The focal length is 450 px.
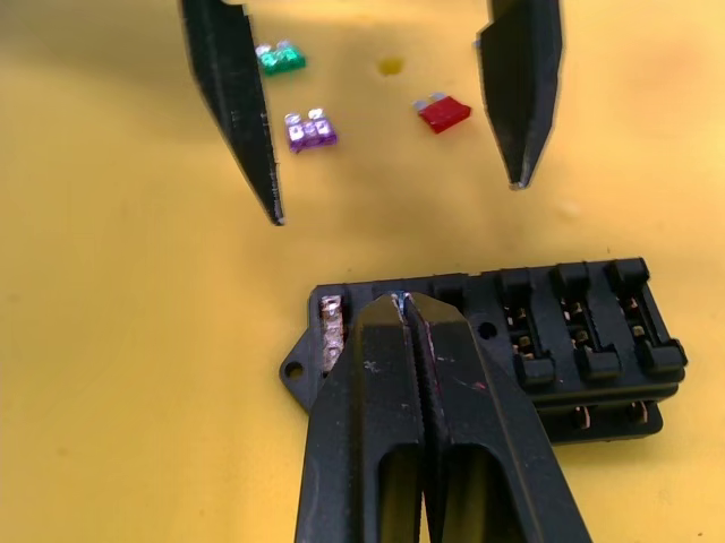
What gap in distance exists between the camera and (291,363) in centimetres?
12.8

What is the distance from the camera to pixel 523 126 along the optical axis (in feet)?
0.416

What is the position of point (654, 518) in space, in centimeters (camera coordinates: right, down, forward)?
(7.8, 6.6, 11.6)

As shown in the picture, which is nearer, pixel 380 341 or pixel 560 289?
pixel 380 341

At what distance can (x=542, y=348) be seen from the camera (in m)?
0.112

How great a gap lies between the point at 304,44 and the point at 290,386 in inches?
6.56

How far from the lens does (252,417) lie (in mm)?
128

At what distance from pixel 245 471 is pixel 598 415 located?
0.320 feet

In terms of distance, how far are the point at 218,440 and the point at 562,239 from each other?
13.1 cm

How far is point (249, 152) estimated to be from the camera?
11.4 centimetres

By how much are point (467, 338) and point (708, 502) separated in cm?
10.2

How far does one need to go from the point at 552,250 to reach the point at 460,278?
0.051 m

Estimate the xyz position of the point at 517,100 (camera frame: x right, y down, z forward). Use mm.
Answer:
(45, -49, 127)

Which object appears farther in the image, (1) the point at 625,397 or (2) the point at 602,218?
(2) the point at 602,218

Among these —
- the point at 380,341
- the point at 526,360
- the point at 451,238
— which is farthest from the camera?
the point at 451,238

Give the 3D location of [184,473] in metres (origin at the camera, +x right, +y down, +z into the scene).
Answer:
(-0.049, 0.056, 0.121)

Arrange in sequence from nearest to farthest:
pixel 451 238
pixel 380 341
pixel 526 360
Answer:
pixel 380 341 < pixel 526 360 < pixel 451 238

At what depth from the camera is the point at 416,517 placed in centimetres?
6.1

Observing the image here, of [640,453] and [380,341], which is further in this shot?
[640,453]

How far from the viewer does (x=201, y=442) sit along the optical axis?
125 millimetres

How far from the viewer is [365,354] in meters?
0.069

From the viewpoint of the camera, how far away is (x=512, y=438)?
60 millimetres

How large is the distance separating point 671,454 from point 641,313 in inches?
1.73
